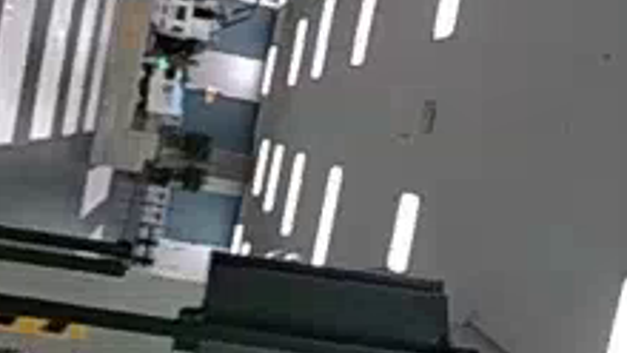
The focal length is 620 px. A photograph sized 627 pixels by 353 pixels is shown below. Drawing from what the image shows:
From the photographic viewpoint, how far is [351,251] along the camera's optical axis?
18.741ft

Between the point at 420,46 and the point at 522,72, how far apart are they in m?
1.69

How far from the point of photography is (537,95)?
10.385ft

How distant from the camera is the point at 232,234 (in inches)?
461.99

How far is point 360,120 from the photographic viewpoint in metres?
6.26

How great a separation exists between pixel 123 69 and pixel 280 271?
5.43 metres

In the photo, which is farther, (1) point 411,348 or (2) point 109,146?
(2) point 109,146

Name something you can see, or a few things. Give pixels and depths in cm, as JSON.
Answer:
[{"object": "dark panel", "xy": [323, 320], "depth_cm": 173.2}]

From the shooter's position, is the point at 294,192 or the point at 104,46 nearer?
the point at 104,46

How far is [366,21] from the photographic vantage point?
6.63 m

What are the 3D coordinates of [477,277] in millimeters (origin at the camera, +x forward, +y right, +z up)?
(3444, 880, -547)

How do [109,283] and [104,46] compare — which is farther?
[104,46]

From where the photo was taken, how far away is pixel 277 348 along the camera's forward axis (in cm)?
165.1

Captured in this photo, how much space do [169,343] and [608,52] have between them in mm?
2161

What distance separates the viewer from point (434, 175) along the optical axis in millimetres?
4262

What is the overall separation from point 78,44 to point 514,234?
349.7 cm

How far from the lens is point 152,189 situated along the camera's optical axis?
36.740 feet

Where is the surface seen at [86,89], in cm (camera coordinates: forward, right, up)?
(539.5, -204.6, 78.5)
